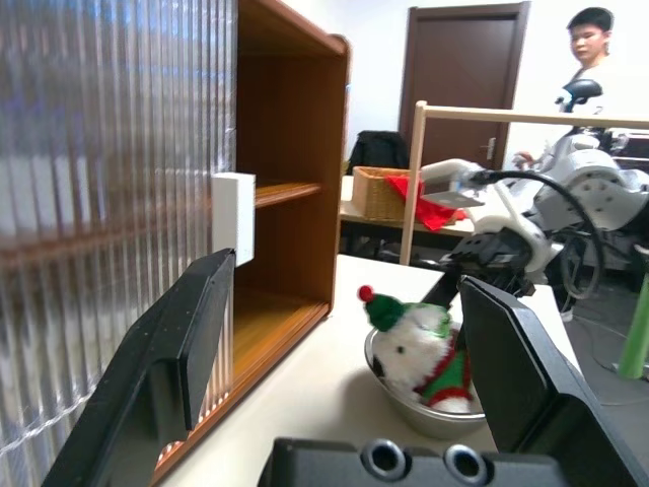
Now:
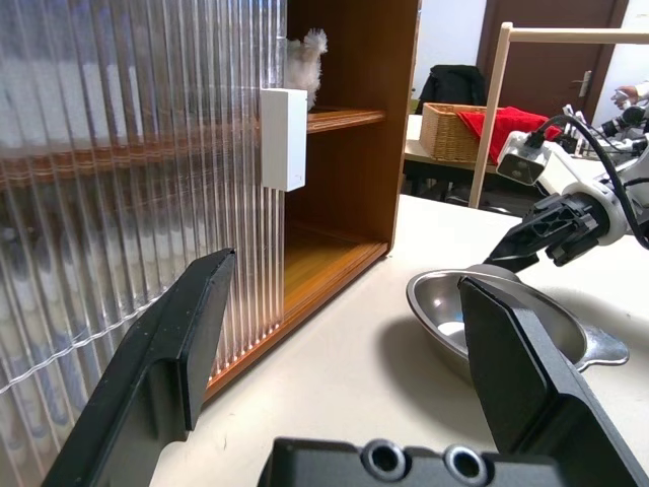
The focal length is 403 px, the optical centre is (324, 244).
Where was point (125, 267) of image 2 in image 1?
[82, 347]
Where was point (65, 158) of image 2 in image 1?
[32, 248]
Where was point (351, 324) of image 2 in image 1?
[299, 386]
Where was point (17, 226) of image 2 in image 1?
out of view
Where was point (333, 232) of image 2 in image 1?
[275, 296]
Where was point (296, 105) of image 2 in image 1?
[245, 187]
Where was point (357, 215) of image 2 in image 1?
[298, 278]
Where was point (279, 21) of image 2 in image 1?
[229, 116]
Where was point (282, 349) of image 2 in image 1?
[232, 418]
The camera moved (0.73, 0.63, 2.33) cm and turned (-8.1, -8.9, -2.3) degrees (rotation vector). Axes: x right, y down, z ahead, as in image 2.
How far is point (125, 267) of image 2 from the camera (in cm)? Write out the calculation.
Same point in image 1: (82, 347)
Lens distortion: small
With the camera's turn undone = (82, 347) rotated by (8.1, 8.9, 2.3) degrees = (162, 275)
Shift in x = 162 - 125 = 37 px
Pixels from centre = 162 - 324 = -162 px
Depth = (focal length × move right - pixels from centre × move ahead) / shift = (403 × 0.73 - (-162) × 2.33) / 37 = (294.19 - (-377.46)) / 37 = 671.65 / 37 = 18.2 cm
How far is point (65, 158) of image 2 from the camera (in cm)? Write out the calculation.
Same point in image 1: (32, 248)
Lens distortion: small
With the camera's turn undone = (32, 248) rotated by (8.1, 8.9, 2.3) degrees = (117, 183)
Shift in x = 117 - 65 = 52 px
Pixels from centre = 117 - 324 = -207 px
Depth = (focal length × move right - pixels from centre × move ahead) / shift = (403 × 0.73 - (-207) × 2.33) / 52 = (294.19 - (-482.31)) / 52 = 776.5 / 52 = 14.9 cm
